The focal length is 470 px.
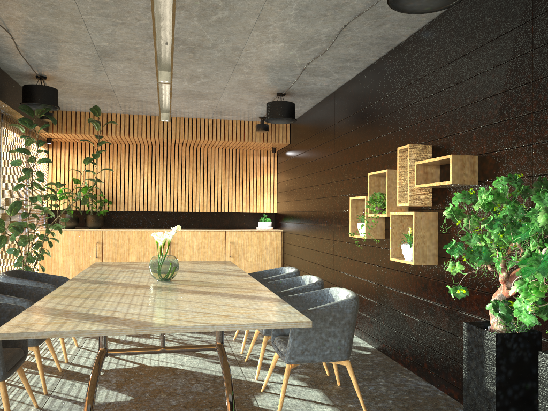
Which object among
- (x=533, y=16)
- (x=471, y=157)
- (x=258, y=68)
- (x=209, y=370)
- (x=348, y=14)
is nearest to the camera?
(x=533, y=16)

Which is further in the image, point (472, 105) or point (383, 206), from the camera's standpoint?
point (383, 206)

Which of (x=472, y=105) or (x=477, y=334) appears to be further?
(x=472, y=105)

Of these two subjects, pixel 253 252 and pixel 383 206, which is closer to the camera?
pixel 383 206

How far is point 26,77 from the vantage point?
6706mm

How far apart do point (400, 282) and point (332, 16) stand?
2.82 metres

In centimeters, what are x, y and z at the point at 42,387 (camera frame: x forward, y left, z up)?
(415, 202, -159)

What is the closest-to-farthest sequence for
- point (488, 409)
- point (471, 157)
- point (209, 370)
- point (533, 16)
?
point (488, 409)
point (533, 16)
point (471, 157)
point (209, 370)

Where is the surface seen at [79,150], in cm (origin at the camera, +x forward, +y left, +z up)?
(998, 409, 115)

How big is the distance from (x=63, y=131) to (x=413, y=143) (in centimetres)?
671

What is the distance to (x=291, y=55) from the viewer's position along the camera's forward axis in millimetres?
5658

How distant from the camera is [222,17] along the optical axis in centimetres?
461

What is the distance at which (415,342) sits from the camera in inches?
189

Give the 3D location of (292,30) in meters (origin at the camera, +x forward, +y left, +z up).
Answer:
(4.90, -0.19, 1.81)

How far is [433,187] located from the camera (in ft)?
13.9

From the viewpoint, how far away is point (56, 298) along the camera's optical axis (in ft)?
11.9

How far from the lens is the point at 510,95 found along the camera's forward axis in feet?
11.5

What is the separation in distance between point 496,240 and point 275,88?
474 centimetres

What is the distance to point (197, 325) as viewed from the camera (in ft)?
9.21

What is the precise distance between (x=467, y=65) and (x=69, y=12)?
12.1 feet

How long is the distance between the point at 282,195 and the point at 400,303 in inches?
220

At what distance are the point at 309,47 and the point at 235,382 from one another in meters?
3.66

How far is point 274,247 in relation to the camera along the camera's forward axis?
33.6 ft
